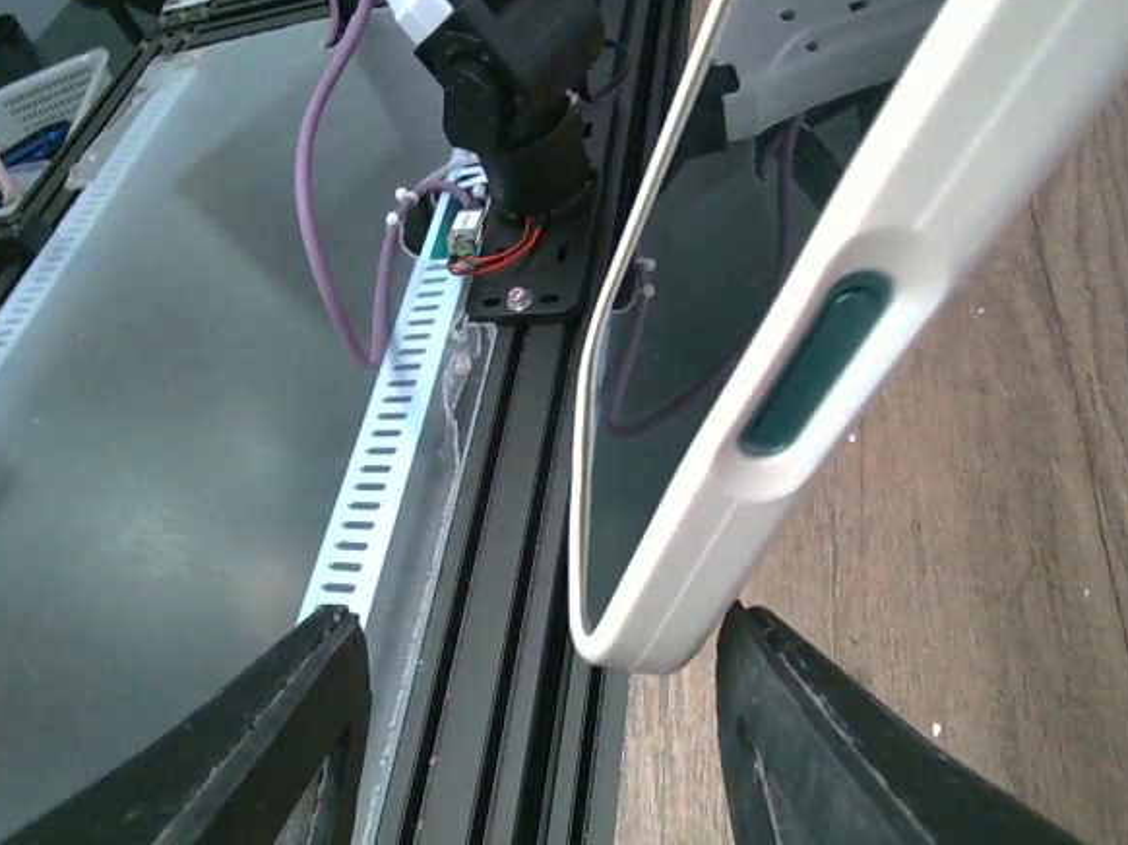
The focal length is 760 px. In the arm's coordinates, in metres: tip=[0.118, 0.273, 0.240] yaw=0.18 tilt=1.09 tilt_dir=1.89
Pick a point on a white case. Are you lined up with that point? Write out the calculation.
White case: at (1045, 22)
Where the gripper would land if lowered straight down: (698, 834)
Gap right in the picture ≈ 0.047 m
Gap up in the picture ≈ 0.015 m
Picture right, in the arm's axes = (cos(yaw), sin(yaw)) = (cos(0.18), sin(0.18)) = (0.984, 0.179)
Picture up, in the arm's axes = (-sin(yaw), cos(yaw)) = (-0.179, 0.984)
Move = gap right · picture right + gap up · picture up = 0.047 · (0.984, 0.179) + 0.015 · (-0.179, 0.984) = (0.044, 0.023) m
New position = tip + move = (0.118, 0.273) + (0.044, 0.023) = (0.162, 0.296) m
Length of the move = √(0.044² + 0.023²) = 0.050 m
Lined up (within 0.02 m)? 0.050 ≥ 0.02, so no
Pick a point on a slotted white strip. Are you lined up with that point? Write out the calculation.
Slotted white strip: at (351, 553)
Where the gripper would land if lowered straight down: (698, 834)
Gap right in the picture ≈ -0.159 m
Gap up in the picture ≈ 0.126 m
Picture right, in the arm's axes = (cos(yaw), sin(yaw)) = (cos(0.18), sin(0.18)) = (0.984, 0.179)
Picture up, in the arm's axes = (-sin(yaw), cos(yaw)) = (-0.179, 0.984)
Move = gap right · picture right + gap up · picture up = -0.159 · (0.984, 0.179) + 0.126 · (-0.179, 0.984) = (-0.179, 0.096) m
New position = tip + move = (0.118, 0.273) + (-0.179, 0.096) = (-0.061, 0.369) m
Length of the move = √((-0.179)² + 0.096²) = 0.203 m
Lined up (within 0.02 m)? 0.203 ≥ 0.02, so no
